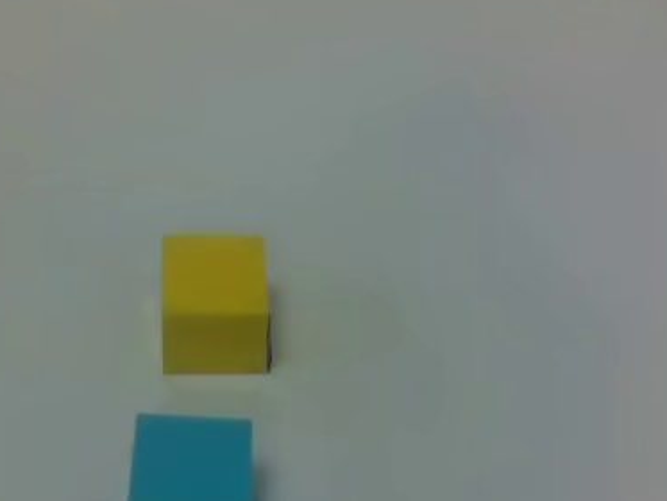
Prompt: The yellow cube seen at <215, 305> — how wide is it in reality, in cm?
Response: 4.1 cm.

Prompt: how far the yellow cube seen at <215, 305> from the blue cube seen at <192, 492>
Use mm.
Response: 80 mm.

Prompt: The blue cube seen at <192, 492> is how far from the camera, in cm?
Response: 36.0 cm.

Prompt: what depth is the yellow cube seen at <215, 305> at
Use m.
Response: 0.406 m.

